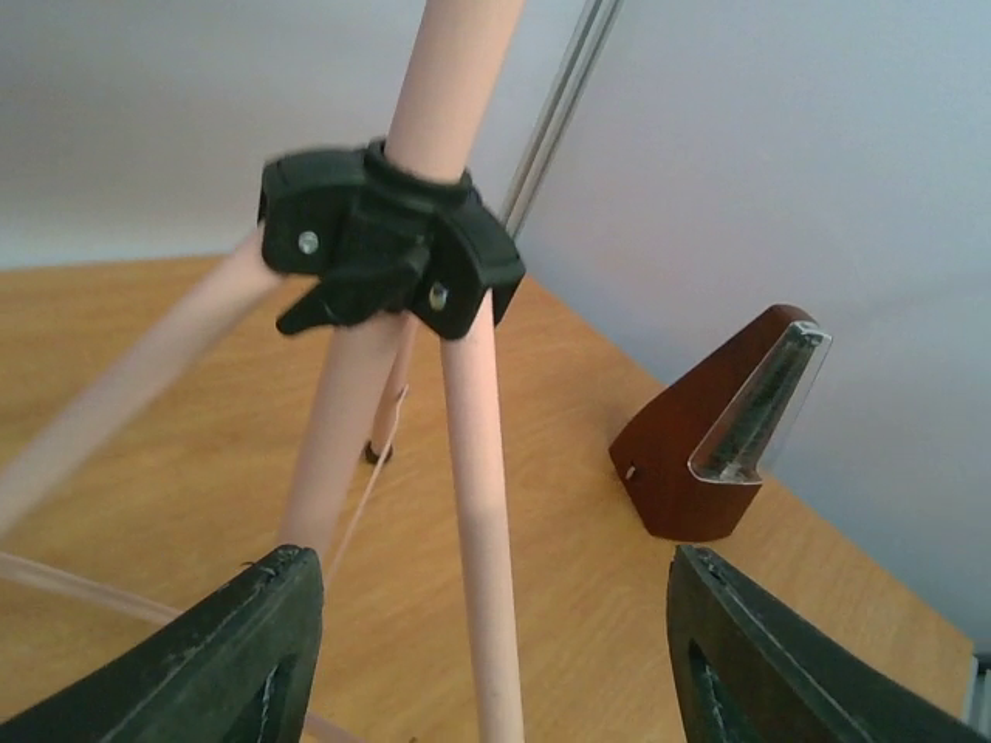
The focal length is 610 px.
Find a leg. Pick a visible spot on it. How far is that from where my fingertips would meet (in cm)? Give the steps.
Where the fingertips would meet: at (494, 581), depth ≈ 9.5 cm
Leg: at (473, 424), depth ≈ 14.9 cm
Forward = object depth - fingertip depth = 14.9 - 9.5 = 5.4 cm
Right of the fingertips ≈ -0.5 cm
Down from the fingertips ≈ -2.0 cm
Straight-line distance = sqrt(forward^2 + right^2 + down^2) = sqrt(5.4^2 + (-0.5)^2 + (-2.0)^2) = 5.8 cm
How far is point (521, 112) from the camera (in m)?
0.743
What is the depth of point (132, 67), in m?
0.436
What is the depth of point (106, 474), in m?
0.362
